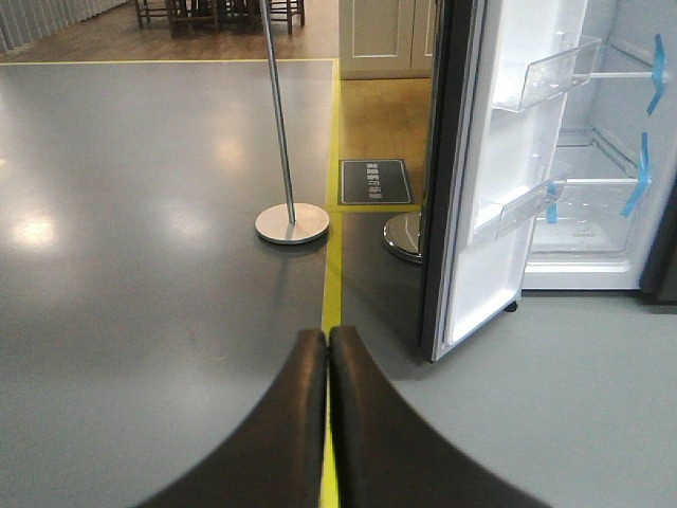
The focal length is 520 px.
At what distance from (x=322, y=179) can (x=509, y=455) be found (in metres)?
1.442

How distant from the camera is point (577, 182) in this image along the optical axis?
1.376 m

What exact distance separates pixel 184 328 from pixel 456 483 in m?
1.509

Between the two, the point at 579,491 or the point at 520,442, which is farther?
the point at 520,442

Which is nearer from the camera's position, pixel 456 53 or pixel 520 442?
pixel 456 53

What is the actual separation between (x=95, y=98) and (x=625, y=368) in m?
3.390

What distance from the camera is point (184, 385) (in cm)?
130.6

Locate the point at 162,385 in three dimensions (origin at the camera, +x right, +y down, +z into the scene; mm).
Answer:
(-406, 383, 1309)

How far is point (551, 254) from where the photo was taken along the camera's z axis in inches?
60.54

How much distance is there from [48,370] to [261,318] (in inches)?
22.28

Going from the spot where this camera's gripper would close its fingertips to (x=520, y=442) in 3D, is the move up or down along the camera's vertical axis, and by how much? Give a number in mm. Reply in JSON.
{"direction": "down", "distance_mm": 421}

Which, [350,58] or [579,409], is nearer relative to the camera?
[579,409]

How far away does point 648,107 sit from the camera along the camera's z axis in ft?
4.510

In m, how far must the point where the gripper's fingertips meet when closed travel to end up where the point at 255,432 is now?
0.045

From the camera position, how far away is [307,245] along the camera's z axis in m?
1.840

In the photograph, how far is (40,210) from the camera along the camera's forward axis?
7.085 ft

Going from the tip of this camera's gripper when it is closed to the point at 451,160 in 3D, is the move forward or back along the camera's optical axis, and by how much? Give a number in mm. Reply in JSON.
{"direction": "forward", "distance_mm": 879}

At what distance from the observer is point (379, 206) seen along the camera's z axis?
2060mm

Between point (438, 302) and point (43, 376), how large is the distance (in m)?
1.015

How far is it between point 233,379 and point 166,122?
2.099m

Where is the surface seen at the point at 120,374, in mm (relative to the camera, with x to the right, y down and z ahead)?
(-527, 365, 1353)

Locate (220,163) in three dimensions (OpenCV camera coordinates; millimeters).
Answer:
(-500, -324, 2487)

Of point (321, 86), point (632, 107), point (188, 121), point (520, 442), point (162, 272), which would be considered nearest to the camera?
point (520, 442)

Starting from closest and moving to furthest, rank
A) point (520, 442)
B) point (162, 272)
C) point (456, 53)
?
point (456, 53) → point (520, 442) → point (162, 272)

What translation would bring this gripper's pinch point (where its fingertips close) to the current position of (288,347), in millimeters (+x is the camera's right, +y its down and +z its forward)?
(-101, 280, 1282)

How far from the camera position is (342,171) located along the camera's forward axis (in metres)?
2.357

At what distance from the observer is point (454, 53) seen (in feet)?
3.013
